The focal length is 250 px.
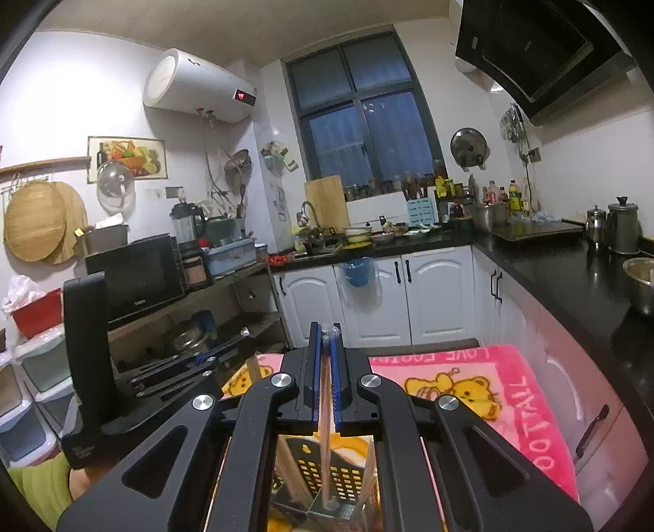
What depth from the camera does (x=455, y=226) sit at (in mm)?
1489

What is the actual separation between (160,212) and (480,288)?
6.146ft

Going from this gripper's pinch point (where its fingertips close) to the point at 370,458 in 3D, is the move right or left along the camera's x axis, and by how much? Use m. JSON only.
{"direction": "right", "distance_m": 0.046}

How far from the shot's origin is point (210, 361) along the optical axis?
0.16 meters

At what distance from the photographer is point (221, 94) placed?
4.287 ft

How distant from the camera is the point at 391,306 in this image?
144.9cm

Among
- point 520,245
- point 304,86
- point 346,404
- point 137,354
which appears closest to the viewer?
point 346,404

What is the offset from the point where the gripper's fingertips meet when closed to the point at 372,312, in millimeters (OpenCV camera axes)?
(293, 230, 1370)

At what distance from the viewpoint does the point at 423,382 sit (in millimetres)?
503

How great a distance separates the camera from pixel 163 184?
1287mm

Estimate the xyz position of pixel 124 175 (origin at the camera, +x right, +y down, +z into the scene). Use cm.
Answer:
(-105.9, -49.1, 94.3)

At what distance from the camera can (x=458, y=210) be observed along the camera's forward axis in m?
1.54

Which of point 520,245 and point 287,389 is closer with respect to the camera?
point 287,389

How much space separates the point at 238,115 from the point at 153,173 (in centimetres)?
85.5

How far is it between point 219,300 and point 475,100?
8.074ft

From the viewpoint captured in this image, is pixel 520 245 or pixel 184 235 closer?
pixel 520 245

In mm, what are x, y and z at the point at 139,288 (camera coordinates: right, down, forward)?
(-711, 75, 774)

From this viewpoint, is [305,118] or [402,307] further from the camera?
[305,118]

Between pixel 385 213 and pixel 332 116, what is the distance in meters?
1.03

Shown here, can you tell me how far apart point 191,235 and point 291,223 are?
1086 millimetres

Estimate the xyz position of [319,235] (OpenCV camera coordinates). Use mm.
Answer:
(-38, -254, 1918)

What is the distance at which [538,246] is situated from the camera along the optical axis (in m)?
0.67

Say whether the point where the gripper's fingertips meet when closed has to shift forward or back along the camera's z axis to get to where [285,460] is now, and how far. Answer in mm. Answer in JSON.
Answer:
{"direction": "forward", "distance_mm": 108}

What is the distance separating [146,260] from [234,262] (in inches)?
25.09

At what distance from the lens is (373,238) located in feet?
5.40

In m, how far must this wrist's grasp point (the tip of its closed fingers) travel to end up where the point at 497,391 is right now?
0.49

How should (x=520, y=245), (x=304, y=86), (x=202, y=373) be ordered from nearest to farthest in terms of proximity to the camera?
1. (x=202, y=373)
2. (x=520, y=245)
3. (x=304, y=86)
